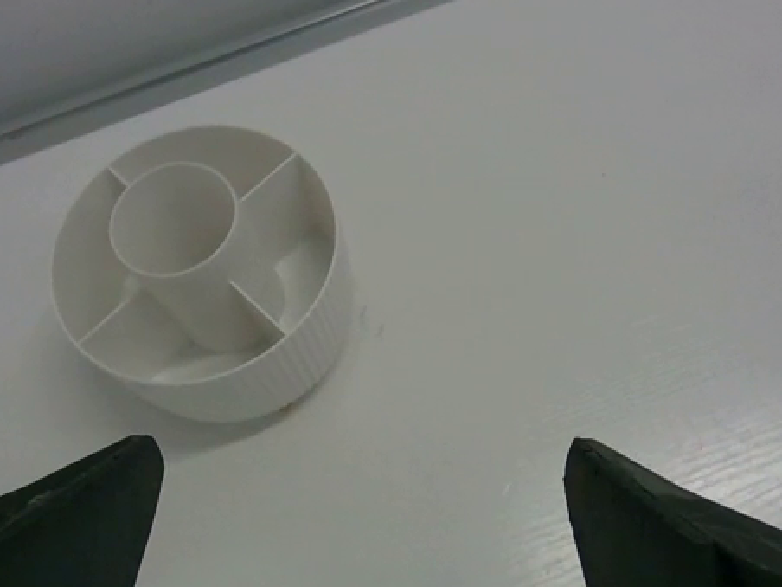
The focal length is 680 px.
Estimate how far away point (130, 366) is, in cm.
35.5
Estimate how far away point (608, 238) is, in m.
0.418
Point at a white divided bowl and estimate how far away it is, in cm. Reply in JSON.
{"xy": [201, 272], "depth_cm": 30.7}
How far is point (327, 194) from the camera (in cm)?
33.9
